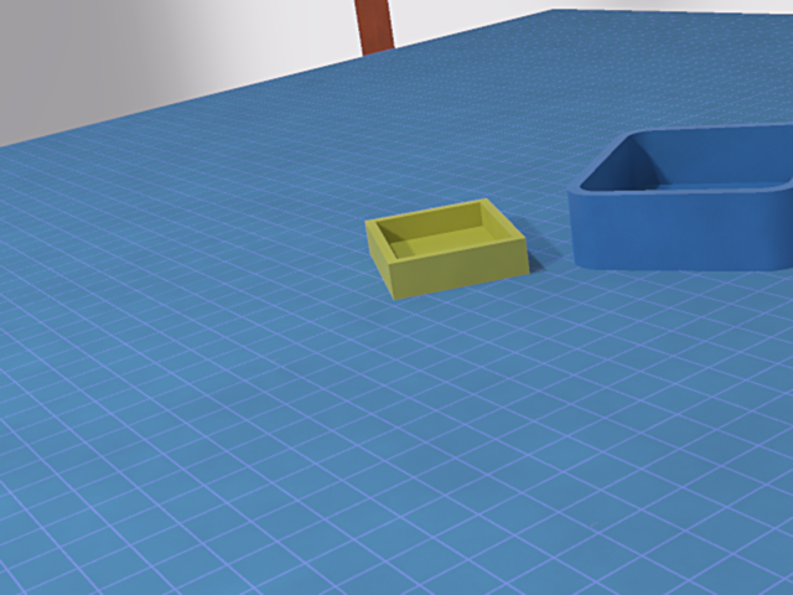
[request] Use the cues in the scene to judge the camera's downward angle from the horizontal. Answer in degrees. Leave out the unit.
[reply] 20
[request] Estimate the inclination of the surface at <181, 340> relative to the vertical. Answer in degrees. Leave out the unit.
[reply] 90
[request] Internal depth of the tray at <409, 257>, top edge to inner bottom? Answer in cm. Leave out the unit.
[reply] 1.5
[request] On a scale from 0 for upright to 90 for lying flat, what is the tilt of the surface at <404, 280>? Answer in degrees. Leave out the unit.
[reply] 0
